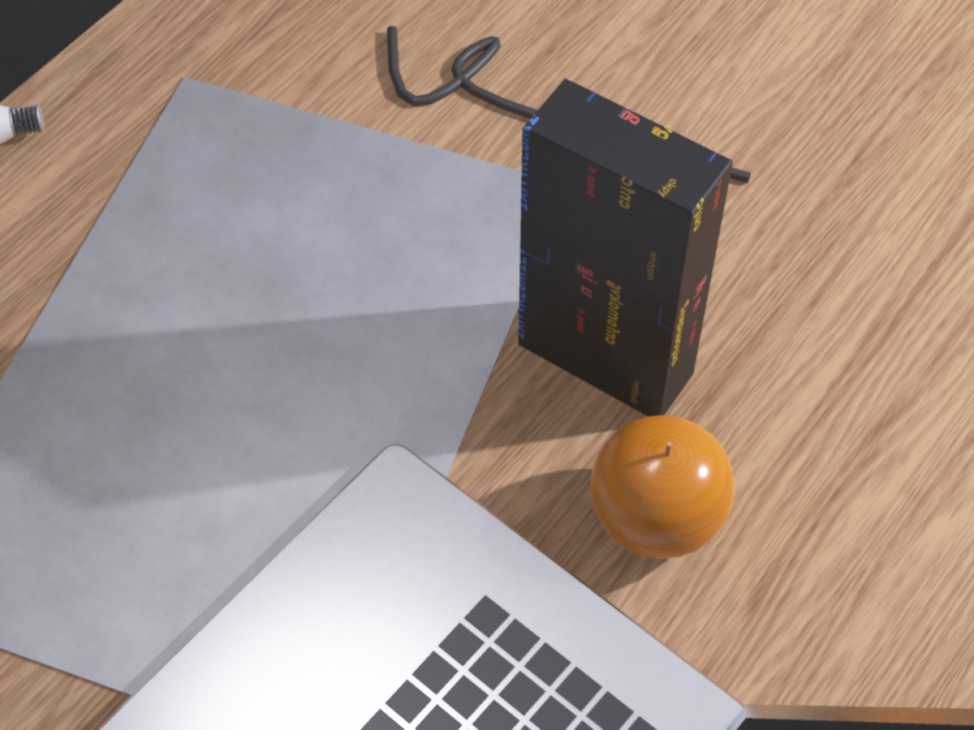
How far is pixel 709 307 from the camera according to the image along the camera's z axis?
36.66 inches

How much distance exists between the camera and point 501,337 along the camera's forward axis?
920mm

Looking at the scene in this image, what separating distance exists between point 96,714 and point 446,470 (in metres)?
0.21

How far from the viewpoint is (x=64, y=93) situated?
1.02 metres

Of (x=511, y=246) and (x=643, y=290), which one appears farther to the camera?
(x=511, y=246)

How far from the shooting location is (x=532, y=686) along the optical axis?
0.80 m

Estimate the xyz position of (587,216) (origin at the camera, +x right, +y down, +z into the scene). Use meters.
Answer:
(0.047, -0.069, 0.787)

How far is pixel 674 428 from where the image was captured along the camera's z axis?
0.82 metres

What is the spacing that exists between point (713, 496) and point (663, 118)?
28.6 cm

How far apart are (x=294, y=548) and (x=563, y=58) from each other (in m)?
0.37

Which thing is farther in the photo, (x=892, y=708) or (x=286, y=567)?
(x=286, y=567)

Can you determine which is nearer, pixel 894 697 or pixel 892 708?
pixel 892 708

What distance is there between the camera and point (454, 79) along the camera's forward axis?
1.01 metres

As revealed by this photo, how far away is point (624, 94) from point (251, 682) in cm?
42.5

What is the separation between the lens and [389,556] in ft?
2.75

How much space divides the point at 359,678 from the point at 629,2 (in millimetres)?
475

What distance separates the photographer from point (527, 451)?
2.899 feet

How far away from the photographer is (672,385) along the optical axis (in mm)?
875

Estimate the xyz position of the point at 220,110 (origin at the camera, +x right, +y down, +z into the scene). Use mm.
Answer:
(-159, -152, 1007)

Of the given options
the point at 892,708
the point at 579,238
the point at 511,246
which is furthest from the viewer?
the point at 511,246

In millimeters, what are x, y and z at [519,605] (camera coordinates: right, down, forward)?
(16, 117, 822)

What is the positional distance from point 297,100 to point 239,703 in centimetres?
38.4

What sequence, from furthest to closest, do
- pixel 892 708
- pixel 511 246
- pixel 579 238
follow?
pixel 511 246, pixel 579 238, pixel 892 708
